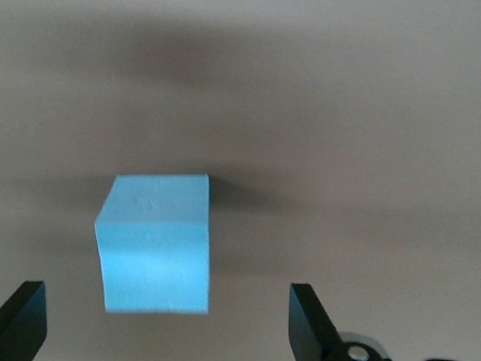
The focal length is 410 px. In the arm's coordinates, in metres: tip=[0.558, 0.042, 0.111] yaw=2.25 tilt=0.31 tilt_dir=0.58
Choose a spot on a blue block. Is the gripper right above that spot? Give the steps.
Blue block: at (153, 220)
Spot straight below the gripper: (184, 161)
Error right in the picture ≈ -0.015 m
Error up in the picture ≈ -0.011 m
Picture right, in the arm's axes = (cos(yaw), sin(yaw)) = (cos(2.25), sin(2.25)) = (-0.628, 0.778)
Picture up, in the arm's axes = (-sin(yaw), cos(yaw)) = (-0.778, -0.628)
Move = error right × picture right + error up × picture up = -0.015 × (-0.628, 0.778) + (-0.011) × (-0.778, -0.628) = (0.018, -0.005) m
Target = tip + move = (0.558, 0.042) + (0.018, -0.005) = (0.576, 0.037) m
Distance to move = √(0.018² + (-0.005)²) = 0.019 m
Lined up (within 0.02 m)? 0.019 < 0.02, so yes
